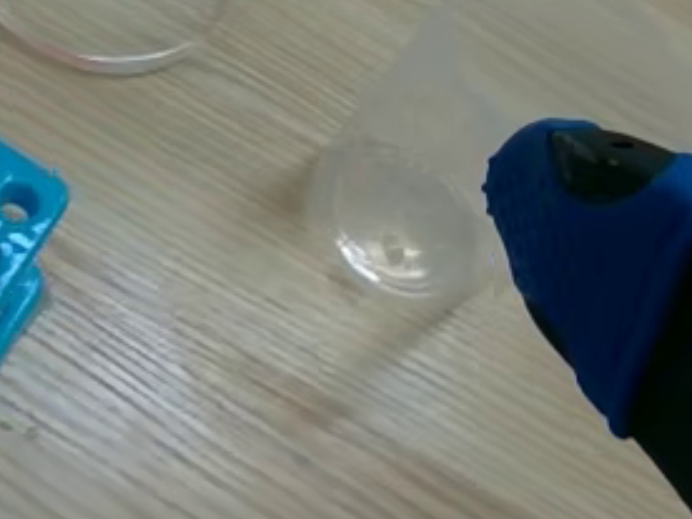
Q: How far back from the lens is the point at 3,457? Roughly is fine.
A: 250mm
Q: What's the depth of the point at 404,83 in this frame? Roughly is fine.
A: 286mm
Q: The point at 83,249: less than 100mm from camera? Answer yes or no.
A: no
Q: How far do you reckon the point at 3,457 is from the point at 48,201? Roughly is fine.
A: 81mm
Q: checking depth order, the point at 48,201 or the point at 199,189 nearer the camera?
A: the point at 48,201
